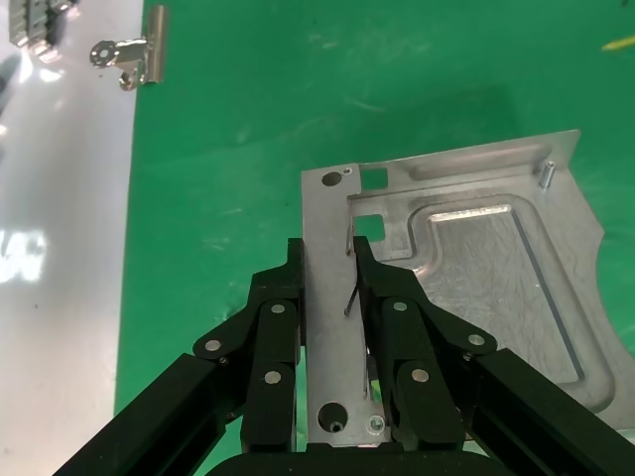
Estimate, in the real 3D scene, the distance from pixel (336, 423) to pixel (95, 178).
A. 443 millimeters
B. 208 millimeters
A

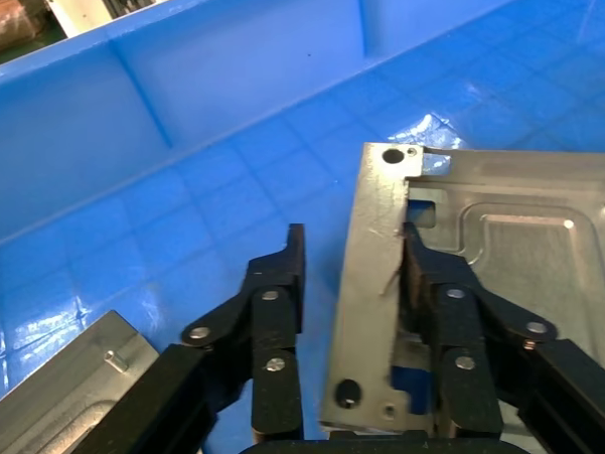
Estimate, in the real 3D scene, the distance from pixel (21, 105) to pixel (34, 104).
5 millimeters

